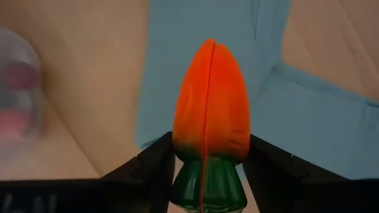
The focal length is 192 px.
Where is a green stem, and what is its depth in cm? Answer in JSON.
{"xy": [205, 186], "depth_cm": 7.9}
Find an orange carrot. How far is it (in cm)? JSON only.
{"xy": [212, 101], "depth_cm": 8.0}
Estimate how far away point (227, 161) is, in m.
0.082
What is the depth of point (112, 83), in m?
0.173
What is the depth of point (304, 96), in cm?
17.8
